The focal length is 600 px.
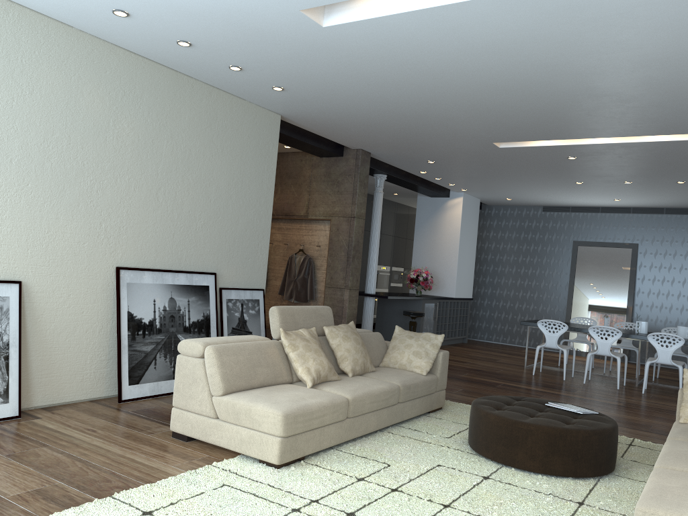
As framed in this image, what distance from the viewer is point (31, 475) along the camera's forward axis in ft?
10.8

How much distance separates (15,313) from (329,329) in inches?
94.7

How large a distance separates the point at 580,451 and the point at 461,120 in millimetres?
3714

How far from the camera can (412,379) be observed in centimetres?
522

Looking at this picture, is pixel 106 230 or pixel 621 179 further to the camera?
pixel 621 179

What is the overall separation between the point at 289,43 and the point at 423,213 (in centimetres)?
772

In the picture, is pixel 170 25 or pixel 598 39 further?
pixel 170 25

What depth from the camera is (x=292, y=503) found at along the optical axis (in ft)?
10.4

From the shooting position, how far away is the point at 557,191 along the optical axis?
10563mm

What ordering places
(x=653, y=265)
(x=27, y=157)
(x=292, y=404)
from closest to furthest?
(x=292, y=404) → (x=27, y=157) → (x=653, y=265)

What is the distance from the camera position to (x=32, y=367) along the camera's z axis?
4578 mm

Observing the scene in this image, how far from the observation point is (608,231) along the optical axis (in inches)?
466

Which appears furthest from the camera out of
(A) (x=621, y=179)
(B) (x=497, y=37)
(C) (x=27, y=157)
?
(A) (x=621, y=179)

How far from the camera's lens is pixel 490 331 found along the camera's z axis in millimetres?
12996

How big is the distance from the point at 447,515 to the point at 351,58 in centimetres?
346

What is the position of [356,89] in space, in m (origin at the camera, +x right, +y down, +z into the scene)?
(0.12, -1.60, 5.66)

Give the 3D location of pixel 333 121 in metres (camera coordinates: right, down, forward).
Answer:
(-0.12, -1.59, 6.94)

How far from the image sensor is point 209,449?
4.00 metres

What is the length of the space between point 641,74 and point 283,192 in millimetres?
5488

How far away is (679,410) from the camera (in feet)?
14.9

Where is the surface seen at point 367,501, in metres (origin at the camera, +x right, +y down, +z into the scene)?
(0.13, 1.34, 3.27)

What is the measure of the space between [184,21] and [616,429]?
14.0 feet

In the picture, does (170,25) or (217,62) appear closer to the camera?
(170,25)
